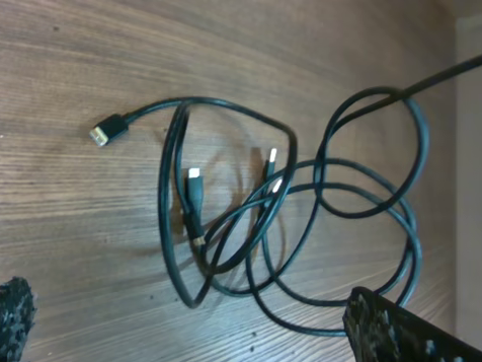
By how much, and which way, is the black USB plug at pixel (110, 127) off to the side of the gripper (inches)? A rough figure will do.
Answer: Left 2 inches.
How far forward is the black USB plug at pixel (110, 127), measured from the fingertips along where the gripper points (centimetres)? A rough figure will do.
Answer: 15 centimetres.
